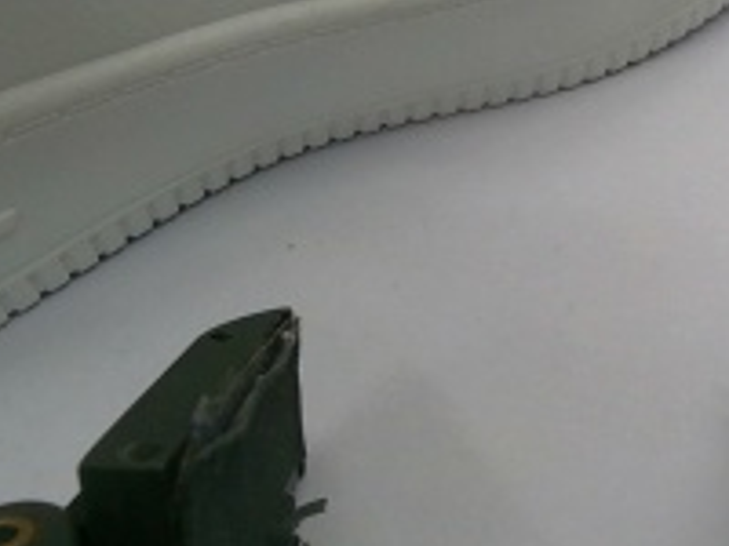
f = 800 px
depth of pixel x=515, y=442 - 4.2 inches
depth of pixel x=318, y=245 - 5.4 inches
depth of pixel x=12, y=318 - 5.3 inches
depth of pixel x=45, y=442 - 4.6 inches
